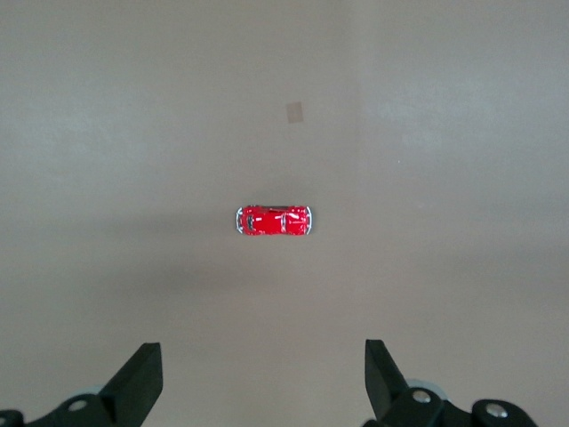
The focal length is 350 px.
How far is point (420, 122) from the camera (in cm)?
52.1
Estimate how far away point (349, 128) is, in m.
0.53
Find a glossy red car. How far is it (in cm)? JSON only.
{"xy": [255, 220], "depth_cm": 53.2}
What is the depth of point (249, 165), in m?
0.54
